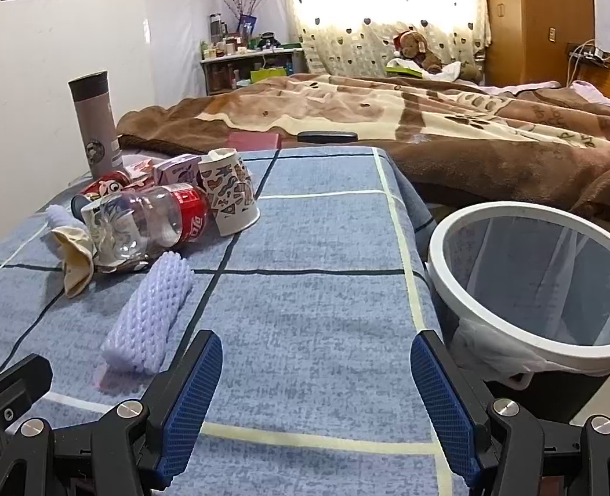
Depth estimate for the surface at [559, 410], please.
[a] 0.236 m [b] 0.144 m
a
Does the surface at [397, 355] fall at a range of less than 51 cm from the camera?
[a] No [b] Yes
b
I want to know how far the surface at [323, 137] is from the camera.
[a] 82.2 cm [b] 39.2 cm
a
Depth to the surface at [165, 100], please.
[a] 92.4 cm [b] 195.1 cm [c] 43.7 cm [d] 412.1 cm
b
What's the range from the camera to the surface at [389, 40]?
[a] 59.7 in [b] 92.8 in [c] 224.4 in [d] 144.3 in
b
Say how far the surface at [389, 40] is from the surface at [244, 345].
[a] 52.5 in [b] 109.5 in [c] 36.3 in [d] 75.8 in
b
